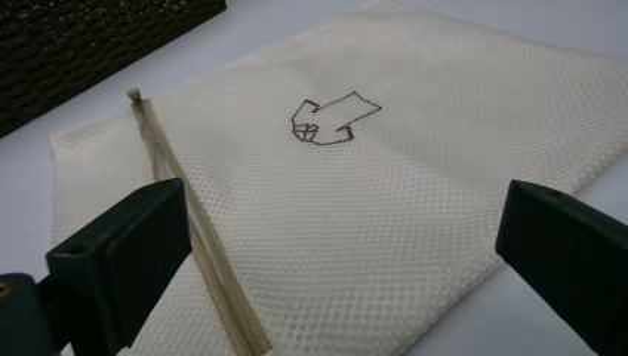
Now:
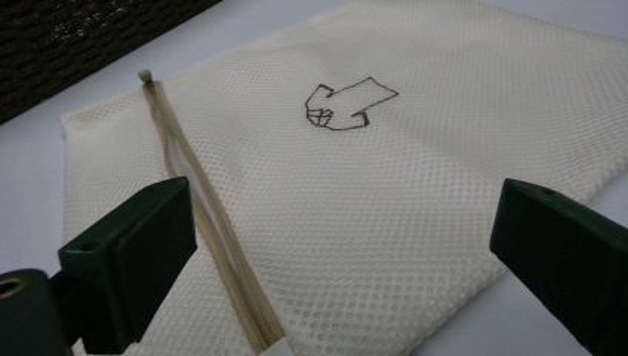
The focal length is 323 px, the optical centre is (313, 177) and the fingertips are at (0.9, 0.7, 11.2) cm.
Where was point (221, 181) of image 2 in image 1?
[209, 197]
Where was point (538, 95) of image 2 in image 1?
[513, 107]
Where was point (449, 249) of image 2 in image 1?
[430, 259]
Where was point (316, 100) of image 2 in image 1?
[302, 115]
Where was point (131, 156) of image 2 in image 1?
[120, 174]
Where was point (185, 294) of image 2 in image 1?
[174, 310]
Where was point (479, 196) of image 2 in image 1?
[458, 206]
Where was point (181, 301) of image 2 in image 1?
[170, 318]
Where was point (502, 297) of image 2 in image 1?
[483, 303]
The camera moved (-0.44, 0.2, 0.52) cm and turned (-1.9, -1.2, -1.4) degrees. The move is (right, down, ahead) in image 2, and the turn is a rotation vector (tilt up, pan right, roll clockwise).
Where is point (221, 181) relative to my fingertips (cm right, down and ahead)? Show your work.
Match in image 1: (209, 197)
Lens distortion: small
Without the rotation = (209, 197) rotated by (1.9, 1.2, 1.4) degrees = (216, 184)
Shift in x = 216 - 221 = -5 px, too small to triangulate
Depth by eye: about 19.8 cm
Right of the camera = (x - centre x) * depth / focal length = (221 - 313) * 19.8 / 323 = -5.6 cm
Down from the camera = (y - centre y) * depth / focal length = (181 - 177) * 19.8 / 323 = 0.2 cm
Offset = (right, down, depth) - fingertips = (-5.6, 0.2, 19.8) - (0.9, 0.7, 11.2) = (-6.5, -0.5, 8.6) cm
Would the fingertips close on that exact spot? no
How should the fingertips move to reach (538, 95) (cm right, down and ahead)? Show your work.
Match in image 1: (513, 107)
Lens distortion: small
Without the rotation = (513, 107) rotated by (1.9, 1.2, 1.4) degrees = (526, 100)
Shift in x = 526 - 538 = -12 px
Pixels from centre = 526 - 313 = 213 px
Depth = (focal length * move right - pixels from centre * move ahead) / shift = (323 * (-0.44) - 213 * 0.52) / (-12) = (-142.12 - 110.76) / (-12) = -252.88 / (-12) = 21.1 cm
Right of the camera: about 14.9 cm
Down from the camera: about -5.4 cm
Offset = (right, down, depth) - fingertips = (14.9, -5.4, 21.1) - (0.9, 0.7, 11.2) = (14.0, -6.1, 9.9) cm
Would the fingertips close on that exact spot? no
